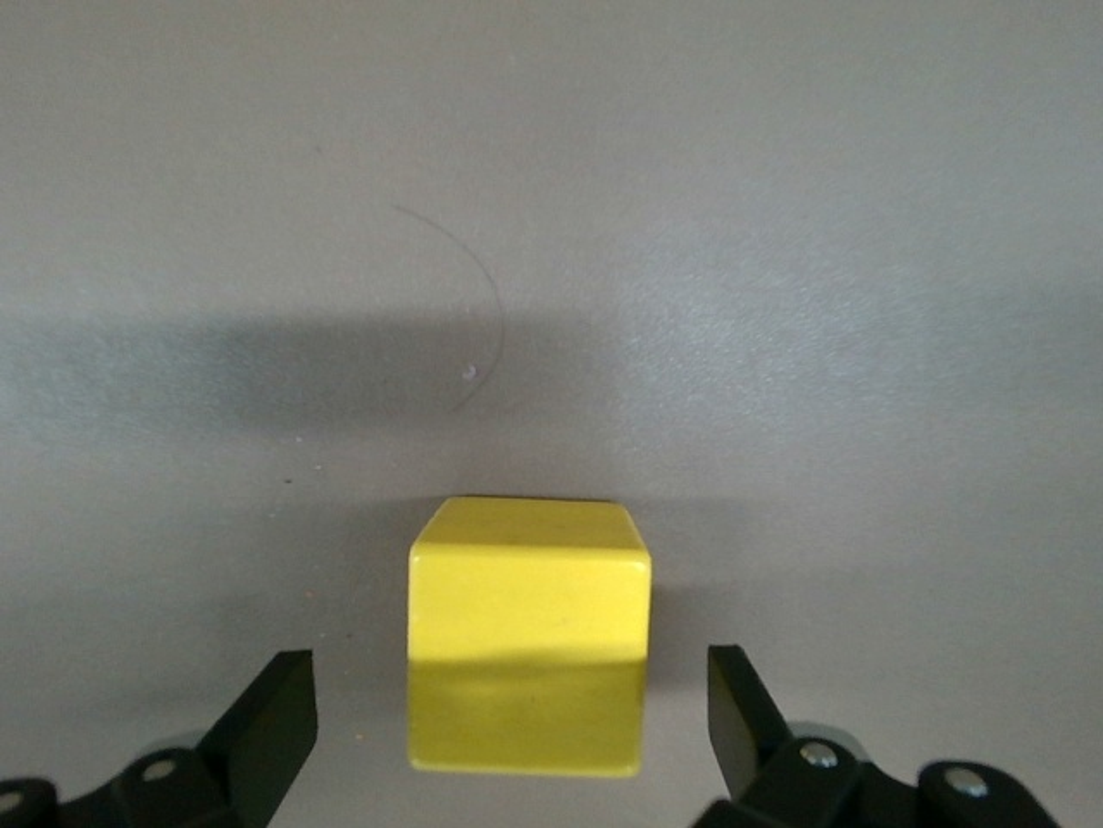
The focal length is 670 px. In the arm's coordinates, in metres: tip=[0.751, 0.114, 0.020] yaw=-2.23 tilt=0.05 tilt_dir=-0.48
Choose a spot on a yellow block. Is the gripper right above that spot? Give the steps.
Yellow block: pixel (529, 590)
Spot straight below the gripper: (511, 659)
Offset right in the image ≈ 0.006 m
Offset up in the image ≈ 0.026 m
Image right, in the arm's axes = (cos(yaw), sin(yaw)) = (cos(-2.23), sin(-2.23)) = (-0.612, -0.790)
Image up, in the arm's axes = (-sin(yaw), cos(yaw)) = (0.790, -0.612)
Move = offset right × image right + offset up × image up = 0.006 × (-0.612, -0.790) + 0.026 × (0.790, -0.612) = (0.017, -0.021) m
New position = tip + move = (0.751, 0.114) + (0.017, -0.021) = (0.768, 0.093) m
Length of the move = √(0.017² + (-0.021)²) = 0.027 m
Lined up (within 0.02 m)? 0.027 ≥ 0.02, so no
